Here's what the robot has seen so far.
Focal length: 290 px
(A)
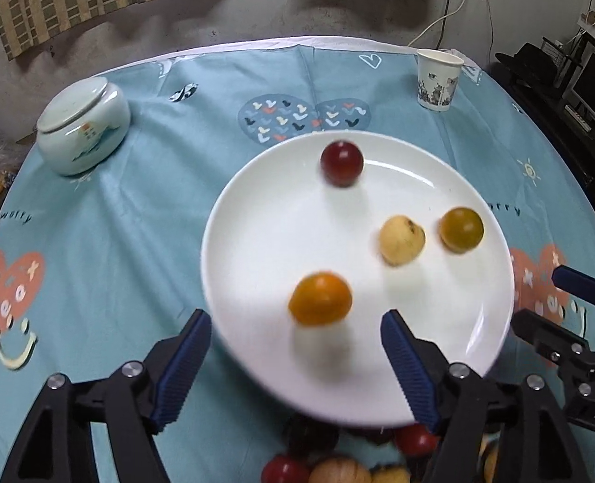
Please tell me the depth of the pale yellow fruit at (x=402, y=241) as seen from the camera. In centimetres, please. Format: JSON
{"estimate_cm": 19.8}
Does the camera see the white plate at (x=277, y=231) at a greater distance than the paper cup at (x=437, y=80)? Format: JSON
{"estimate": false}
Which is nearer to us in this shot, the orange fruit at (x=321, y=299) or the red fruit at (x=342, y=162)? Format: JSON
{"estimate": "orange fruit"}
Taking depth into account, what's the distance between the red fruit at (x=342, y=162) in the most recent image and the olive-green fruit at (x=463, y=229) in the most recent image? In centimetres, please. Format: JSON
{"estimate_cm": 11.7}
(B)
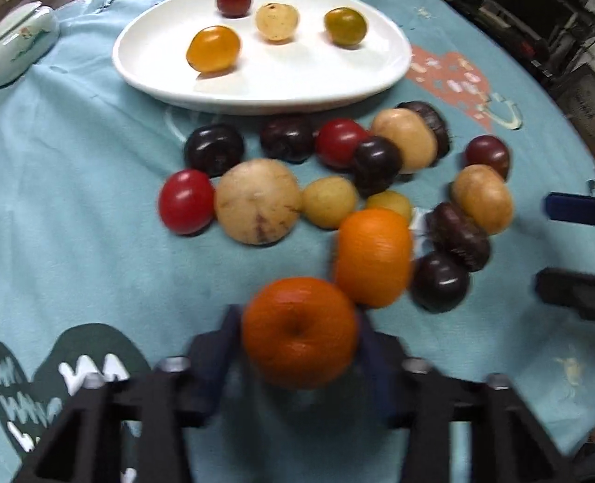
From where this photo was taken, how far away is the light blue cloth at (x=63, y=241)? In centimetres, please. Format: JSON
{"estimate_cm": 12.6}
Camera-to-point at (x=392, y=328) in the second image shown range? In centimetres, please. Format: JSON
{"estimate_cm": 13.3}
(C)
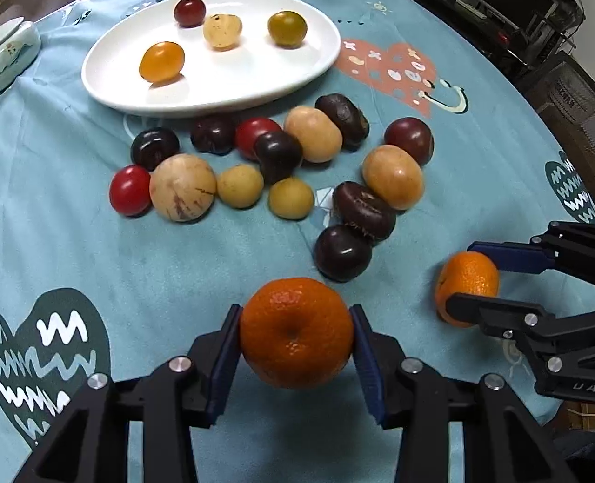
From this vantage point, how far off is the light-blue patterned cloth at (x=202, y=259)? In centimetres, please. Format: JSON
{"estimate_cm": 16.1}
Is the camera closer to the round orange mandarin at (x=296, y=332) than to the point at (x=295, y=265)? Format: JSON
{"estimate": true}
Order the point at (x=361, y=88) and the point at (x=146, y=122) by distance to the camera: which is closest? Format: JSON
{"estimate": "point at (x=146, y=122)"}
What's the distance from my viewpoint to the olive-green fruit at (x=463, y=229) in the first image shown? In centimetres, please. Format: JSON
{"estimate_cm": 20.7}
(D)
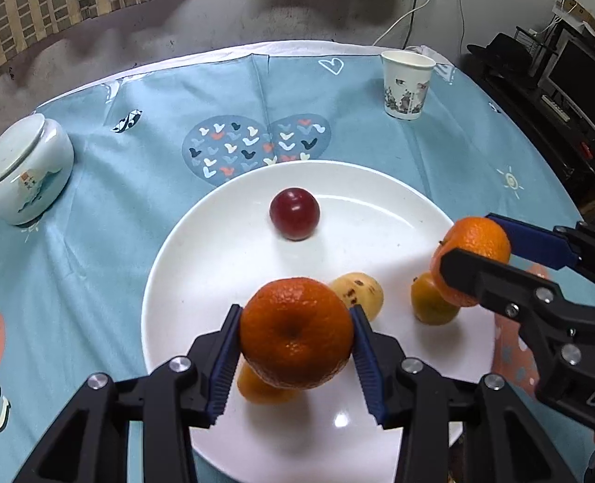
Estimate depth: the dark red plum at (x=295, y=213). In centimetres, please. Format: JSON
{"estimate_cm": 20.8}
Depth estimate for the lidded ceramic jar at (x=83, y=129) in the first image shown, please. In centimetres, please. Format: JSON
{"estimate_cm": 23.3}
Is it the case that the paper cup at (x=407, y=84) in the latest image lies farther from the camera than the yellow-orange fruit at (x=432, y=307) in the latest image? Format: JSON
{"estimate": true}
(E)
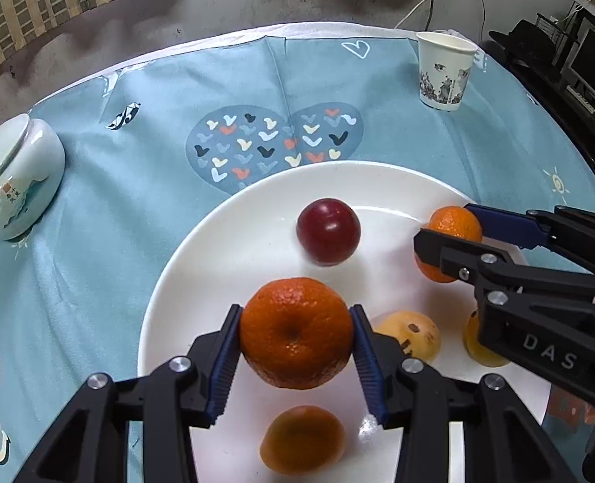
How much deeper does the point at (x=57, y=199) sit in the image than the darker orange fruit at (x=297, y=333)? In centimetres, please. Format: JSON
{"estimate_cm": 11.7}
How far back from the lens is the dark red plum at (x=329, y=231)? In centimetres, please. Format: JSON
{"estimate_cm": 15.9}
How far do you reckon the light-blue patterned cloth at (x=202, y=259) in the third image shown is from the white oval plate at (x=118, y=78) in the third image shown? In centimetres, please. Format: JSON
{"estimate_cm": 20.6}
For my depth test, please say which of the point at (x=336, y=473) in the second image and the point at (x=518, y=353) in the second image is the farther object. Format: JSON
{"estimate": "point at (x=518, y=353) in the second image"}
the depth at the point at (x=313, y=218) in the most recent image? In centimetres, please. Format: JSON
{"estimate_cm": 16.0}
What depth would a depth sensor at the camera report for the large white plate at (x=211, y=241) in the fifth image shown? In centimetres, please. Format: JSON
{"estimate_cm": 16.6}
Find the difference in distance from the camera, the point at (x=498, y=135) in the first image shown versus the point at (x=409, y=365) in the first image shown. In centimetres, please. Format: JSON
{"estimate_cm": 24.9}
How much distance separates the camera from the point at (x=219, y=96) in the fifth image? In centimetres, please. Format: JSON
{"estimate_cm": 27.4}
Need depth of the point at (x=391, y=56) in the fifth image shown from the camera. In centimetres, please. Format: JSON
{"estimate_cm": 32.1}
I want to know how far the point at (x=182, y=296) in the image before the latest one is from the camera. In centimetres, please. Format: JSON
{"estimate_cm": 19.1}
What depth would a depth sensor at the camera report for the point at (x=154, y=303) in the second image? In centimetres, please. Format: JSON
{"estimate_cm": 12.3}
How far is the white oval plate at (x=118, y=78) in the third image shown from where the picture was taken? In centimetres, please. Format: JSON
{"estimate_cm": 20.0}
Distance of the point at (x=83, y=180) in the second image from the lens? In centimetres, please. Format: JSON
{"estimate_cm": 14.3}
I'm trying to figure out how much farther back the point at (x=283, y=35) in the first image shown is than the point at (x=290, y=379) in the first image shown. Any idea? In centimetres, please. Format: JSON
{"estimate_cm": 63.9}
